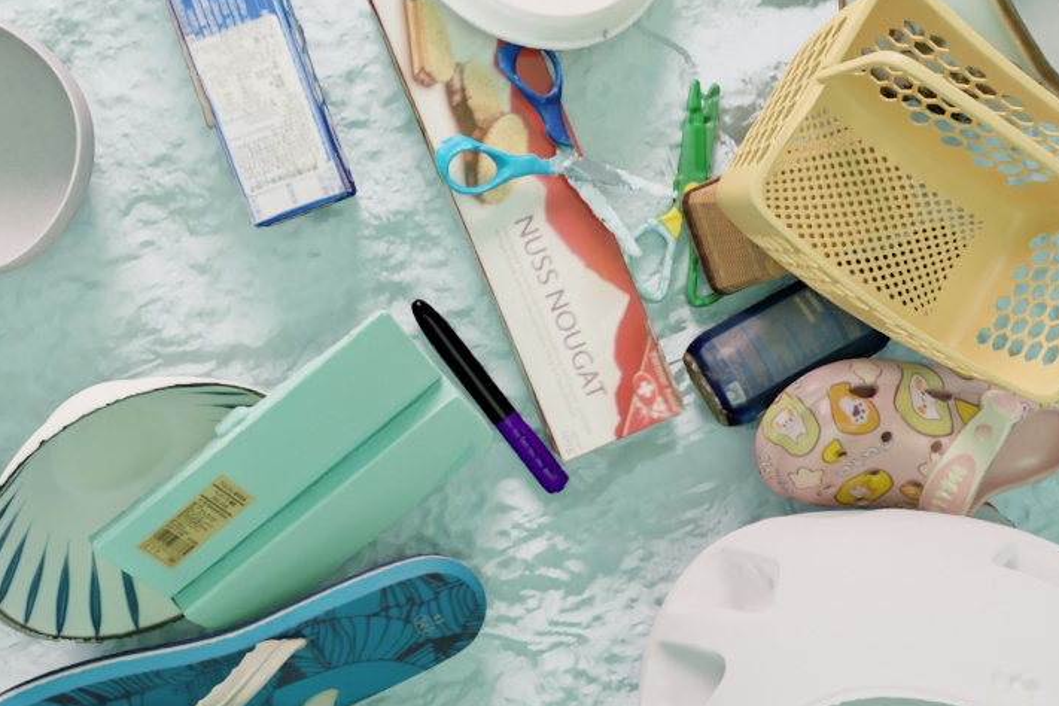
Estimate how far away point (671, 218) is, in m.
0.747
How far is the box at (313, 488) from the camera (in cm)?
70.8
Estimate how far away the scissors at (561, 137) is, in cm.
70.3
